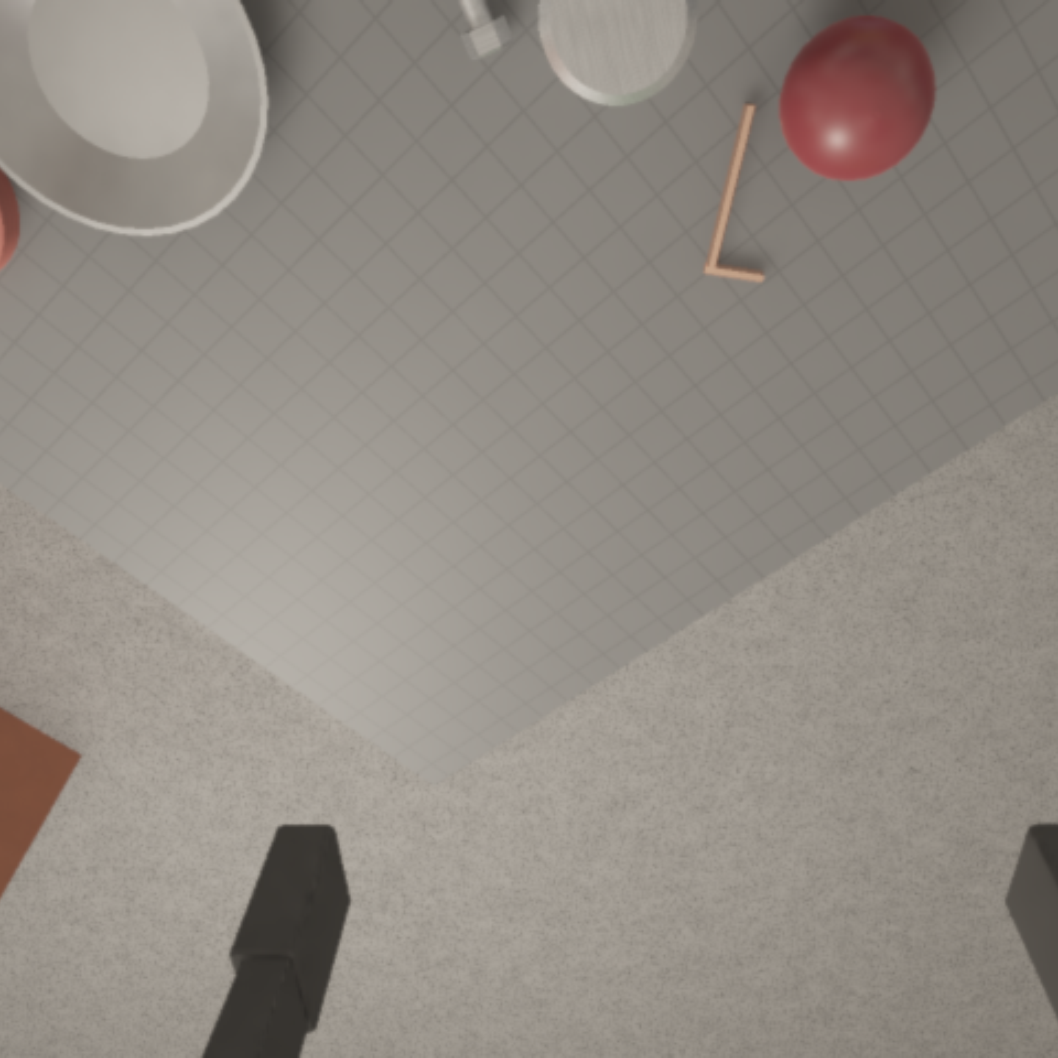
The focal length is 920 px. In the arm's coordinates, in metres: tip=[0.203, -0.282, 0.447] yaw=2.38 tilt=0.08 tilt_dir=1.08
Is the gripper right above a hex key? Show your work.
Hex key: pixel (728, 201)
Going straight down, the gripper lands at: (602, 191)
Error right in the image ≈ 0.063 m
Error up in the image ≈ -0.005 m
Image right, in the arm's axes = (cos(yaw), sin(yaw)) = (cos(2.38), sin(2.38)) = (-0.724, 0.690)
Image up, in the arm's axes = (-sin(yaw), cos(yaw)) = (-0.690, -0.724)
Move = error right · image right + error up · image up = 0.063 · (-0.724, 0.690) + (-0.005) · (-0.690, -0.724) = (-0.042, 0.047) m
New position = tip + move = (0.203, -0.282) + (-0.042, 0.047) = (0.161, -0.235) m
Length of the move = √((-0.042)² + 0.047²) = 0.063 m
Lined up (within 0.02 m)? 0.063 ≥ 0.02, so no
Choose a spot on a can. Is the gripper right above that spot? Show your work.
Can: pixel (618, 45)
Going straight down, the gripper lands at: (602, 191)
Error right in the image ≈ 0.002 m
Error up in the image ≈ 0.082 m
Image right, in the arm's axes = (cos(yaw), sin(yaw)) = (cos(2.38), sin(2.38)) = (-0.724, 0.690)
Image up, in the arm's axes = (-sin(yaw), cos(yaw)) = (-0.690, -0.724)
Move = error right · image right + error up · image up = 0.002 · (-0.724, 0.690) + 0.082 · (-0.690, -0.724) = (-0.058, -0.058) m
New position = tip + move = (0.203, -0.282) + (-0.058, -0.058) = (0.145, -0.340) m
Length of the move = √((-0.058)² + (-0.058)²) = 0.082 m
Lined up (within 0.02 m)? 0.082 ≥ 0.02, so no
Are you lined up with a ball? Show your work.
Ball: pixel (858, 98)
Going straight down, the gripper lands at: (602, 191)
Error right in the image ≈ 0.104 m
Error up in the image ≈ 0.052 m
Image right, in the arm's axes = (cos(yaw), sin(yaw)) = (cos(2.38), sin(2.38)) = (-0.724, 0.690)
Image up, in the arm's axes = (-sin(yaw), cos(yaw)) = (-0.690, -0.724)
Move = error right · image right + error up · image up = 0.104 · (-0.724, 0.690) + 0.052 · (-0.690, -0.724) = (-0.111, 0.034) m
New position = tip + move = (0.203, -0.282) + (-0.111, 0.034) = (0.092, -0.248) m
Length of the move = √((-0.111)² + 0.034²) = 0.116 m
Lined up (within 0.02 m)? 0.116 ≥ 0.02, so no
